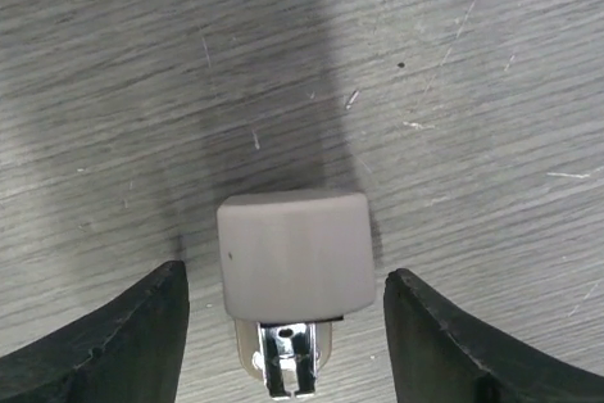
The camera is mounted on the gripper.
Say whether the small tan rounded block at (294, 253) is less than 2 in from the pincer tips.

Yes

